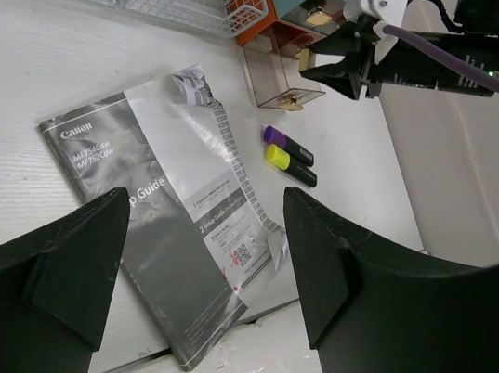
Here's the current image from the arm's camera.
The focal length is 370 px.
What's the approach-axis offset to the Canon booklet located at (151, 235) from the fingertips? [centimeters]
7.6

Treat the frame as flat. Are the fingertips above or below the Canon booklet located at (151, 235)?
above

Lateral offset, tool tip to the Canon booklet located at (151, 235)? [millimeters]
56 to the left

